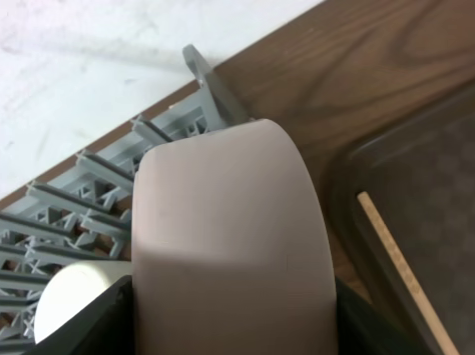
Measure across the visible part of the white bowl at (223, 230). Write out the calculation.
Real size ≈ 5.1 cm
Edge pixels: (132, 247), (327, 238)
Size in the image = √((327 − 132)² + (247 − 238)²) = 195 px
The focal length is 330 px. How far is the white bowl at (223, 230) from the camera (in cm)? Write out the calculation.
Depth = focal length × real size ÷ size in the image = 330 × 5.1 ÷ 195 = 8.6 cm
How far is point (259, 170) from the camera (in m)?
0.091
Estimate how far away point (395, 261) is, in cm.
21.1
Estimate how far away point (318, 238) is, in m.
0.083
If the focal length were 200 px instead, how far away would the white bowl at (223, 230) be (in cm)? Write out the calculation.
Depth = focal length × real size ÷ size in the image = 200 × 5.1 ÷ 195 = 5.2 cm
